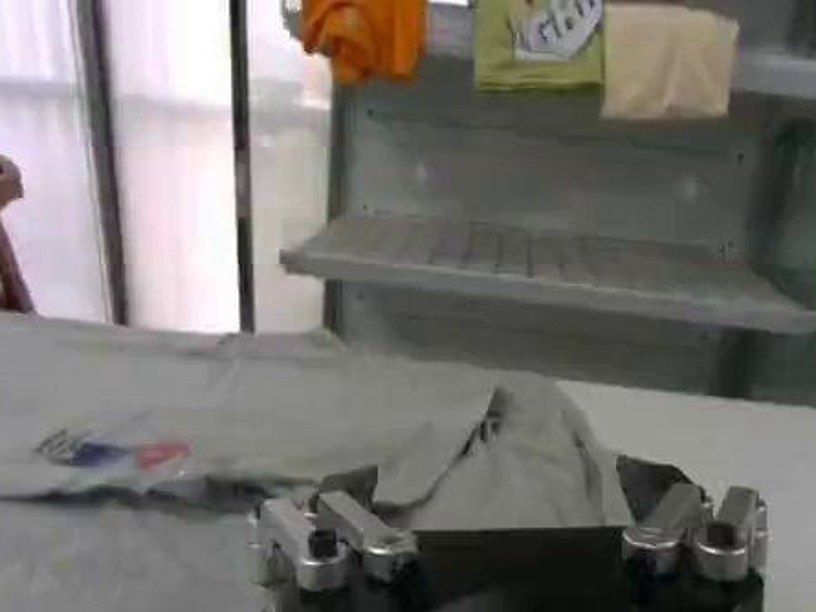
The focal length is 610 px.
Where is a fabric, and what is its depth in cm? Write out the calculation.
Pixel: (670, 41)
Edge pixels: (606, 60), (732, 64)
Size in pixels = sqrt((732 - 606)^2 + (64 - 60)^2) = 126 px
Physical size: about 18.5 cm
Depth = focal length * physical size / size in pixels = 610 * 18.5 / 126 = 89.6 cm
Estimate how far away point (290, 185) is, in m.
1.340
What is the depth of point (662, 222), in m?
1.322
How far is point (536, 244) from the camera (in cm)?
122.0
